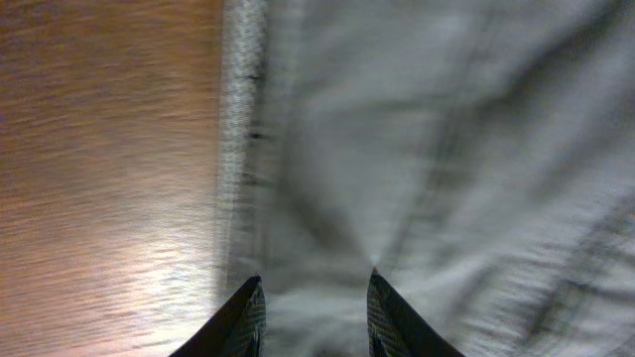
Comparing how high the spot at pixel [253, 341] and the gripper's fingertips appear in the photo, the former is lower.
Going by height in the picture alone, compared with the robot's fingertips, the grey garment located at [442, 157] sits higher.
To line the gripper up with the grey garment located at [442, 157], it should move 0.041 m right and 0.033 m up.
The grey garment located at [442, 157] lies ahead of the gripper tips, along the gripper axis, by 0.026 m.
